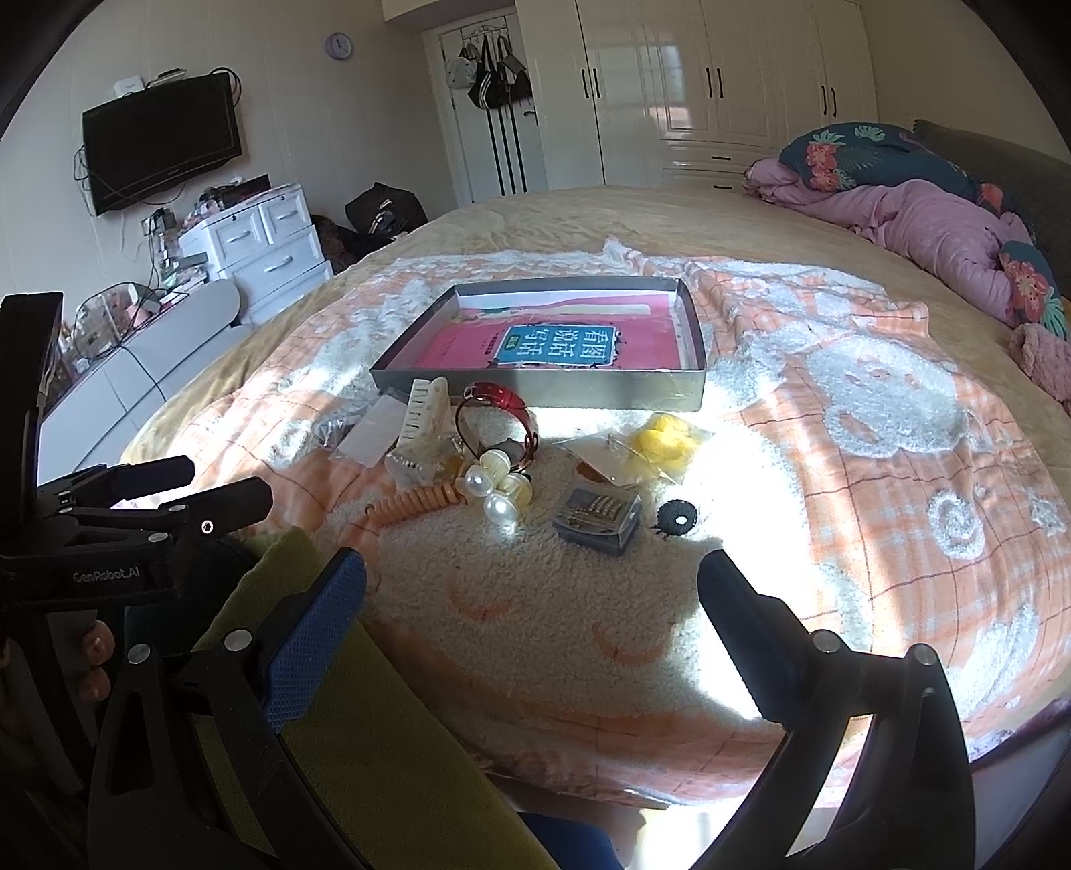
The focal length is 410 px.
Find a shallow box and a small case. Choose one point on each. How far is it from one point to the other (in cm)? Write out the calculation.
Shallow box: pixel (536, 392), depth: about 34.1 cm
Small case: pixel (596, 520), depth: about 22.4 cm
Gap across the image: about 9.0 cm
Depth gap = 34.1 - 22.4 = 11.7 cm
Distance = sqrt(gap across the image^2 + depth gap^2) = sqrt(9.0^2 + 11.7^2) = 14.8 cm
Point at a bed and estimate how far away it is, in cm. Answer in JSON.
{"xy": [871, 509], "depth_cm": 19.7}
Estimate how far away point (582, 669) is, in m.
0.186
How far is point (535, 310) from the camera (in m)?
0.507
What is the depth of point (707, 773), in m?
0.143
